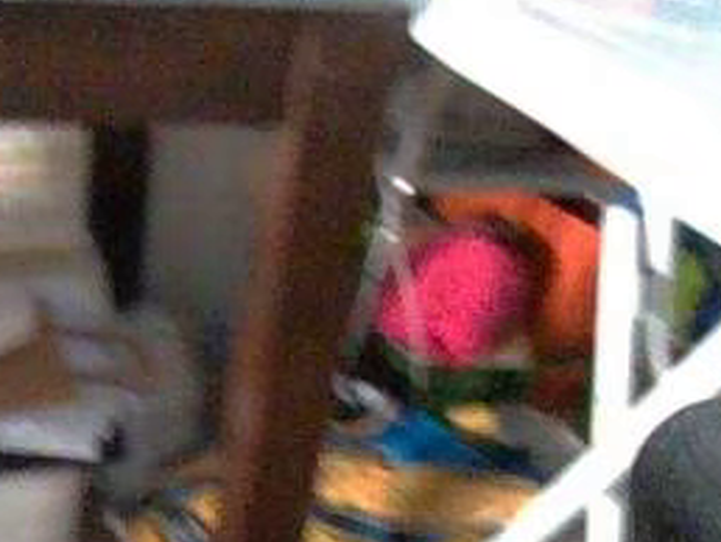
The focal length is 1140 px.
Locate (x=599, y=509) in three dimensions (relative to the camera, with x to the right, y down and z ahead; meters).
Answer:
(0.179, 0.182, 0.874)

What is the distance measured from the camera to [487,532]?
0.995 metres

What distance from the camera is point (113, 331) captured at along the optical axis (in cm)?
114.9

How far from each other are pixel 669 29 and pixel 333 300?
0.270 meters

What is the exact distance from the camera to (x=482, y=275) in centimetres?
121.0

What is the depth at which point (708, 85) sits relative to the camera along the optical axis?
52.7 centimetres

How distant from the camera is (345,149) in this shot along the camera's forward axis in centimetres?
72.1

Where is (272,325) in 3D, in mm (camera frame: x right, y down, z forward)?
(-60, 38, 772)

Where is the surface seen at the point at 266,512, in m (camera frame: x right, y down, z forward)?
(-0.071, 0.185, 0.857)

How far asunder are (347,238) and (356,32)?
0.453 ft

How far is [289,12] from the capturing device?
66.9 cm

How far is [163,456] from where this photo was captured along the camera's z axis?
112.8 cm

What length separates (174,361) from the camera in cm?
113.5

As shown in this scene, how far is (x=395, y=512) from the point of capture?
103.7 cm
